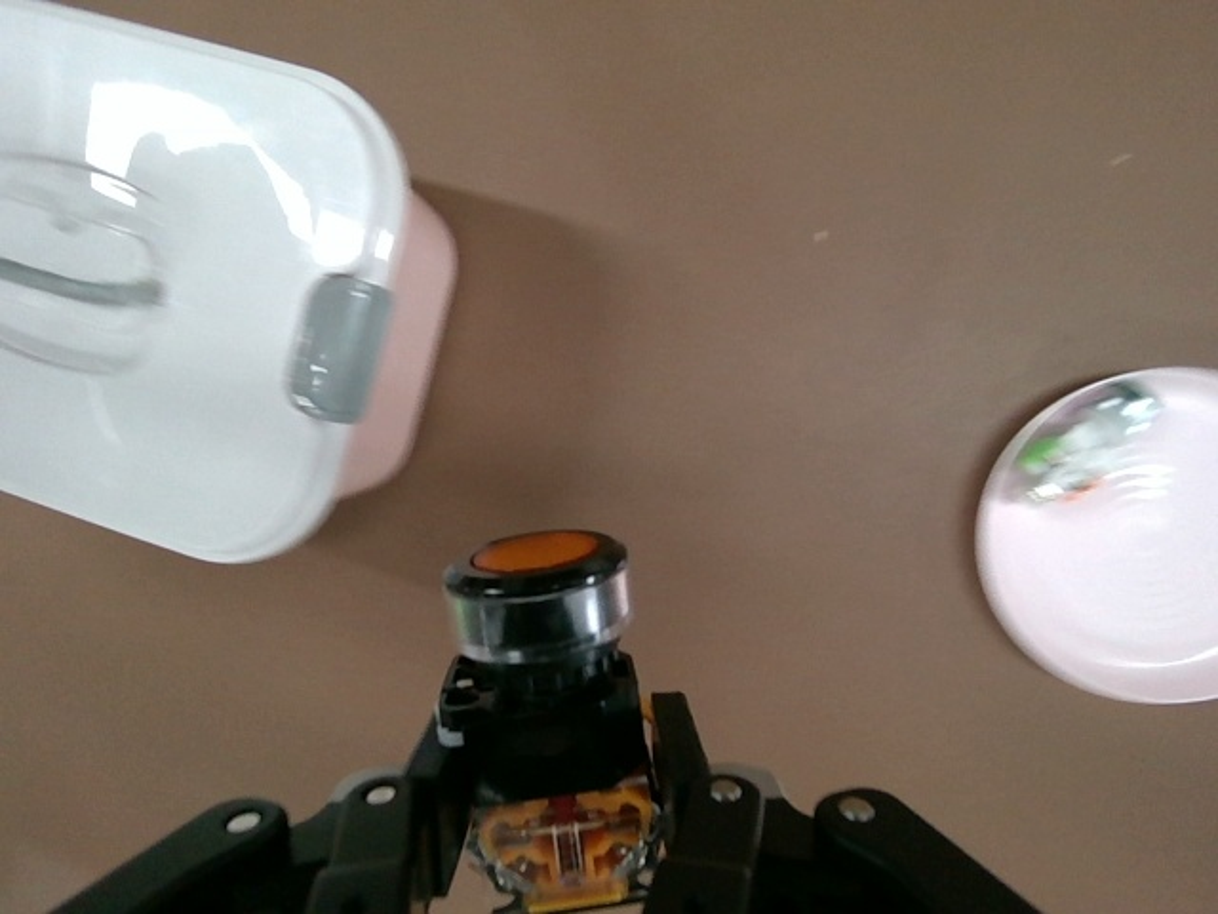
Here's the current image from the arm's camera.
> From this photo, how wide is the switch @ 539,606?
3.3 centimetres
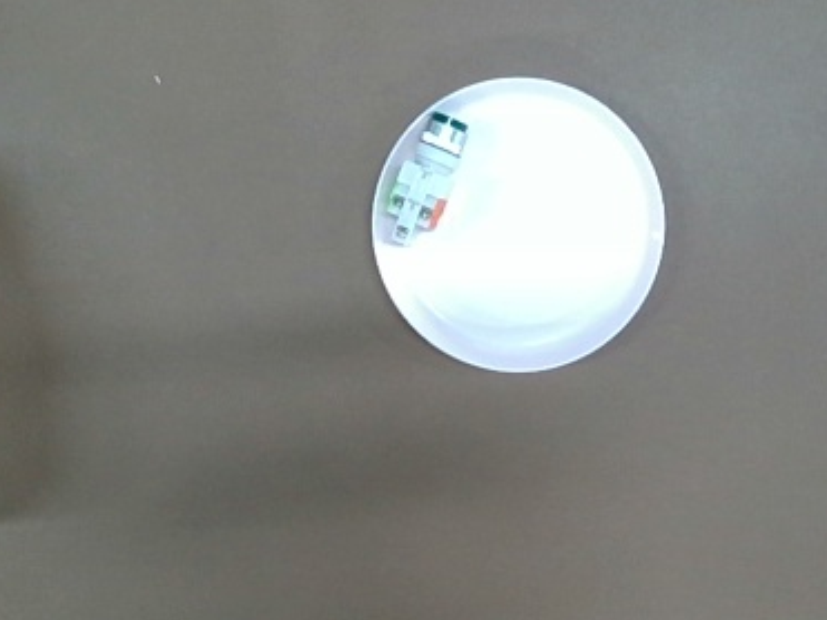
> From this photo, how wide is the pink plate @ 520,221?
18.5 centimetres
